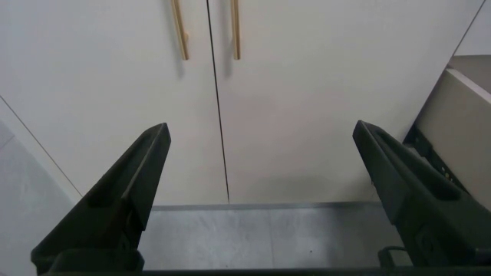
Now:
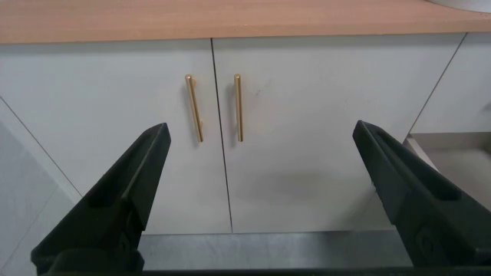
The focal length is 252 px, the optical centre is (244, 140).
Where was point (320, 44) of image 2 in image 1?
out of view
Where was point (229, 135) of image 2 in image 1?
[222, 55]
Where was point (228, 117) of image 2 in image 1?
[220, 25]
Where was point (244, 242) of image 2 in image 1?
[243, 218]
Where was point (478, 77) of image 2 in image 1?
out of view
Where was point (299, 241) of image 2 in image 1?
[306, 217]
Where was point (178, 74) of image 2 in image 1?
out of view
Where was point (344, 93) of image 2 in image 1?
out of view
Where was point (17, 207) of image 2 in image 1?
out of view
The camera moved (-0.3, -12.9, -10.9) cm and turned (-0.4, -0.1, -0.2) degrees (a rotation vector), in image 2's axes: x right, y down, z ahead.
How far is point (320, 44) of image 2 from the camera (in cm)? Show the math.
Match in image 1: out of view, so can't triangulate
Depth: about 38.6 cm
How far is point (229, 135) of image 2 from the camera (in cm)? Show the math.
Match in image 1: (222, 55)
Lens distortion: small
With the camera's turn undone = (222, 55) rotated by (0.4, 0.1, 0.2) degrees = (223, 53)
Shift in y = 53 - 135 = -82 px
Pixels from centre = 53 - 140 = -87 px
Depth = (focal length * move down - pixels from centre * move ahead) / shift = (252 * (-12.9) - (-87) * (-10.9)) / (-82) = (-3250.8 - 948.3) / (-82) = -4199.1 / (-82) = 51.2 cm
